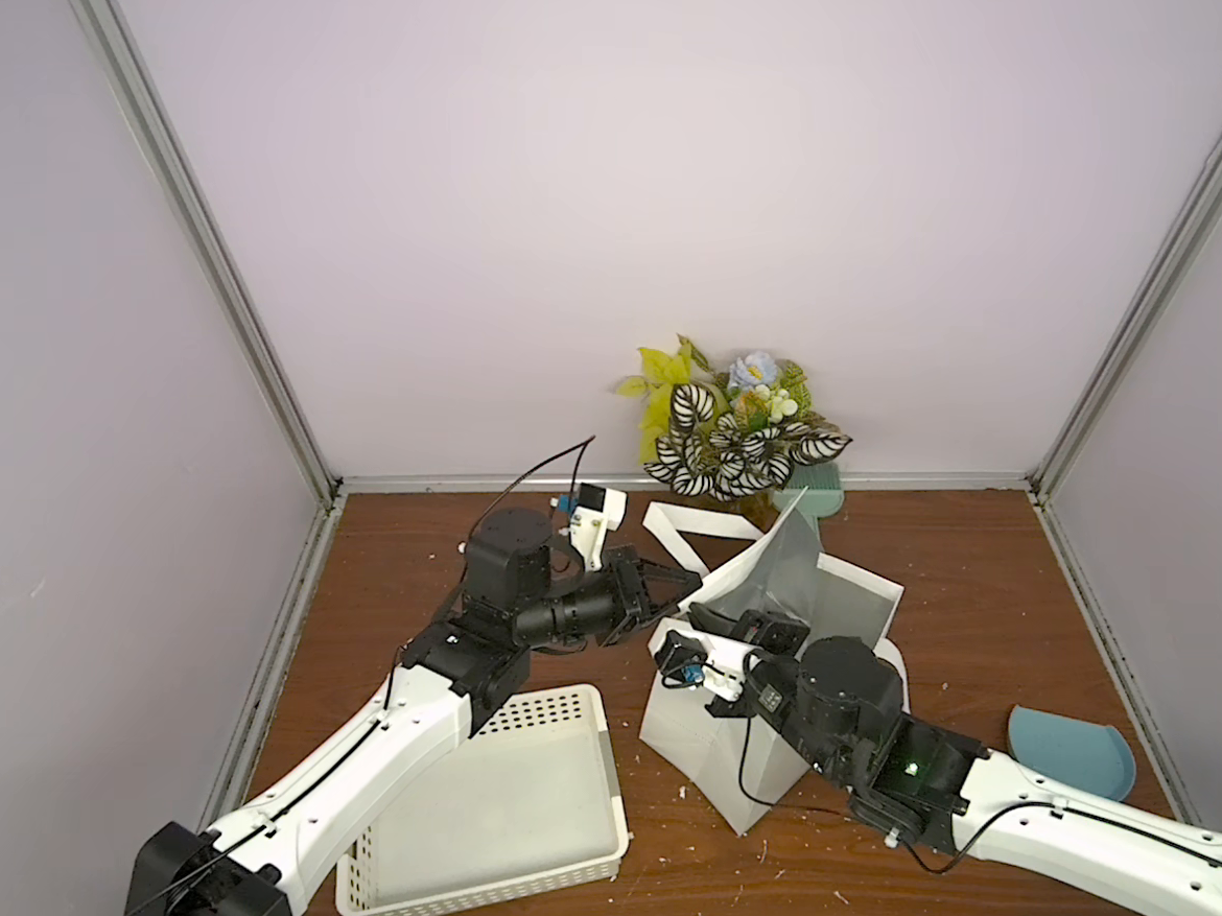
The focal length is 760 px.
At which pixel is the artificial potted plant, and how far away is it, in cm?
(737, 432), 94.7 cm
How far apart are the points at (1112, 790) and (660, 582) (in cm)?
63.7
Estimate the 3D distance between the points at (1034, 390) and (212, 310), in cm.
115.2
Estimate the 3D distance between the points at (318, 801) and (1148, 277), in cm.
111.7
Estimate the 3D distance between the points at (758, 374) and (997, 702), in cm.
52.8
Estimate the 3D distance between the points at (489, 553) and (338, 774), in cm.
18.7
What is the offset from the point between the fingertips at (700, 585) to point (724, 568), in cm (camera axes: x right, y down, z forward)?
2.5, -1.5, 2.1
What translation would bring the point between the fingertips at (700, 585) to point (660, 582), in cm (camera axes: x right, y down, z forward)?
-3.8, -0.3, -0.6
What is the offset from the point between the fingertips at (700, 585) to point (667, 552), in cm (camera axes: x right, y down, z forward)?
-3.0, -3.2, 3.0
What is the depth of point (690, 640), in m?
0.606
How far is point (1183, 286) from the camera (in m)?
0.957
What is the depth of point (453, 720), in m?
0.552
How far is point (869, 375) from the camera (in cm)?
109.3
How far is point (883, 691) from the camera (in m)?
0.525
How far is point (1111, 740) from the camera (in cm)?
94.0
